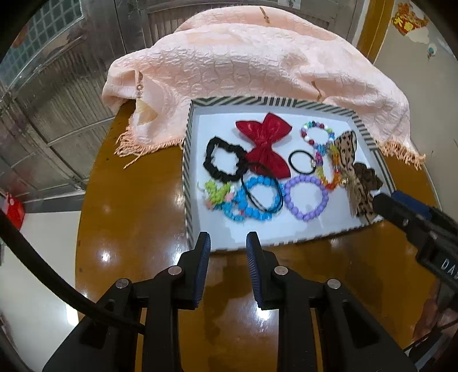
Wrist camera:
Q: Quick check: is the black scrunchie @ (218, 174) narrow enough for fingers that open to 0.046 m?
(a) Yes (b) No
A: (b)
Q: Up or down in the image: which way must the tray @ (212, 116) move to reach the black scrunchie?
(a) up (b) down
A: (b)
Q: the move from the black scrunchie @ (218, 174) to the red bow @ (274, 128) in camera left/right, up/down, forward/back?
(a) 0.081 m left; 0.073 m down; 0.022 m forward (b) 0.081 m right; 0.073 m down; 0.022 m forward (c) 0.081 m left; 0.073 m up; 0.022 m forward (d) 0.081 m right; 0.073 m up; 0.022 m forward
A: (d)
